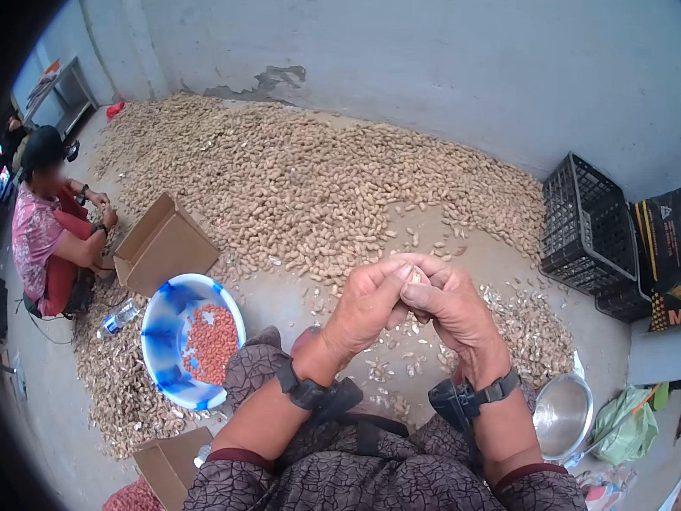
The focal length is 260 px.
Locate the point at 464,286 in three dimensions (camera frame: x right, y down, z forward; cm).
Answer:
(12.6, 3.2, 24.3)

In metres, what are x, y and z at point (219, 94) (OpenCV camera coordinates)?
(-0.673, -0.839, 1.095)

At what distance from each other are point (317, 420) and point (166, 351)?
66.6 centimetres

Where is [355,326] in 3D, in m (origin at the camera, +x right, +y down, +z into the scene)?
(0.013, 0.064, 0.231)

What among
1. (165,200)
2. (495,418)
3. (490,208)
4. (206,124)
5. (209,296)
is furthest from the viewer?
(206,124)

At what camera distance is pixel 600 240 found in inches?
26.06

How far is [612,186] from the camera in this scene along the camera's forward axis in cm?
54.7

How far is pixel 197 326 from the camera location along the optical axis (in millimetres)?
702

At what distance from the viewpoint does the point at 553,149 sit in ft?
2.180

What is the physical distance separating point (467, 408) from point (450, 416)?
22 millimetres

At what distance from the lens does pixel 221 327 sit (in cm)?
69.1

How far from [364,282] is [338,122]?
90.7 centimetres

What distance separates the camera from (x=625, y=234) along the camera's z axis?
0.477 metres

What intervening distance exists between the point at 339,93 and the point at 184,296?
3.035 ft

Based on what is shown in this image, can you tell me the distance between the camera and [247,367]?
28.8cm

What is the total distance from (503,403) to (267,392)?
0.849 feet

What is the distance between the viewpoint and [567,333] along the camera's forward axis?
602 mm

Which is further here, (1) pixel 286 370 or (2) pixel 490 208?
(2) pixel 490 208

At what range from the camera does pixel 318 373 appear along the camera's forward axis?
0.239m

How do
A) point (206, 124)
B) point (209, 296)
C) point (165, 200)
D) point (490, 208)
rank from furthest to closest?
point (206, 124) > point (490, 208) > point (209, 296) > point (165, 200)

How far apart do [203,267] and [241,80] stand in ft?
2.930
